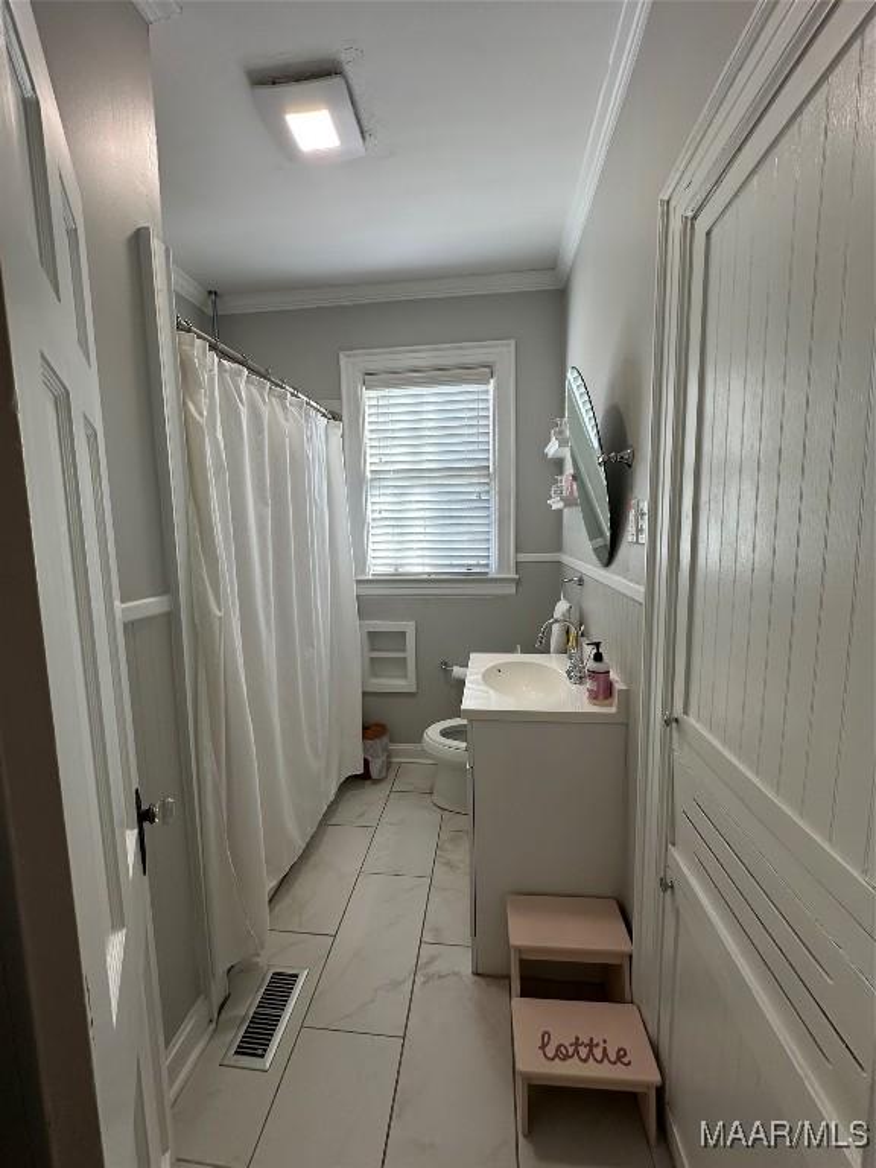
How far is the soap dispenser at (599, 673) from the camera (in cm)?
153.5
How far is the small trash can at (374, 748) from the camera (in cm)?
282.6
